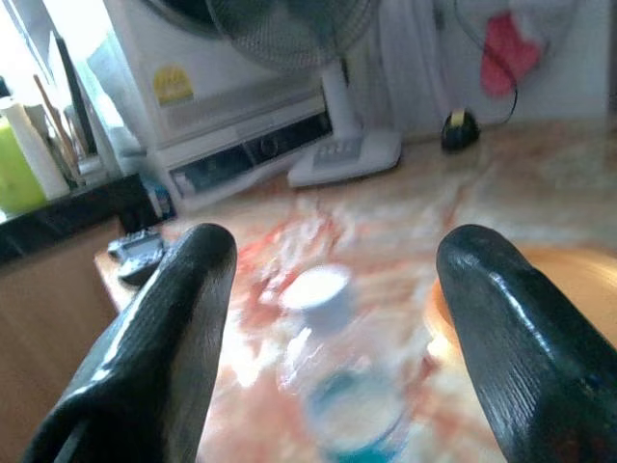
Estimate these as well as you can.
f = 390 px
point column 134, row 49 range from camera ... 935 mm
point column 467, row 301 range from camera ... 88 mm
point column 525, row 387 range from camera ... 65 mm
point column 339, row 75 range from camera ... 868 mm
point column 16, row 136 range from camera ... 1019 mm
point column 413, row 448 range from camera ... 245 mm
